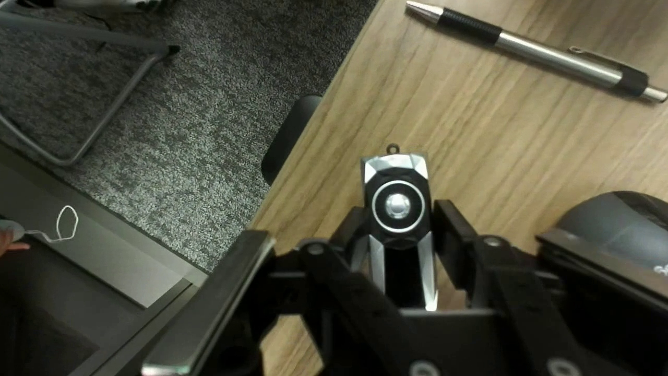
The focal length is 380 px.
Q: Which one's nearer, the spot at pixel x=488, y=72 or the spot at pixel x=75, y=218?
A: The spot at pixel x=488, y=72.
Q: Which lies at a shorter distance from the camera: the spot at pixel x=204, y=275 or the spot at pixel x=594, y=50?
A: The spot at pixel x=594, y=50.
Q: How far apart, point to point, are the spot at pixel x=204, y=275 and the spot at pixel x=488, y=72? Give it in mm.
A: About 1036 millimeters.
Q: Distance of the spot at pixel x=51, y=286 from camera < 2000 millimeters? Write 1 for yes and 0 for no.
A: 1
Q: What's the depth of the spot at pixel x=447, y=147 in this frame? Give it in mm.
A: About 205 millimeters.
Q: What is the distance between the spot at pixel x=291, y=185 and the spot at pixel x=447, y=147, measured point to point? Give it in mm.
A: About 90 millimeters.
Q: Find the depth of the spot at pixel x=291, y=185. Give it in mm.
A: About 223 millimeters.
